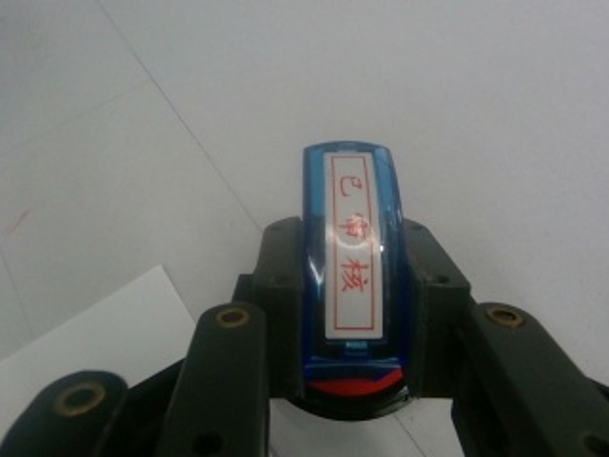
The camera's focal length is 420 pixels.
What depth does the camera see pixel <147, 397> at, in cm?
about 6.3 centimetres

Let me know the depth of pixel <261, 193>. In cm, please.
about 17.5 centimetres

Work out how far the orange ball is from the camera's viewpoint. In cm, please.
not found

